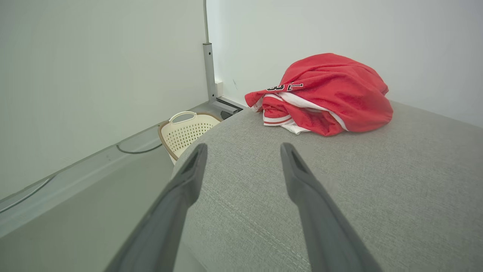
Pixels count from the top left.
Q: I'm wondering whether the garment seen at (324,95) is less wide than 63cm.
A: Yes.
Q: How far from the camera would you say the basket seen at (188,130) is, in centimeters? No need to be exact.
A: 82cm.
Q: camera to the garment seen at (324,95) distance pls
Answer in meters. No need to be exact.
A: 0.29m.
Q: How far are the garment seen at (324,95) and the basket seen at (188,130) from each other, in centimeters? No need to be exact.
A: 65cm.
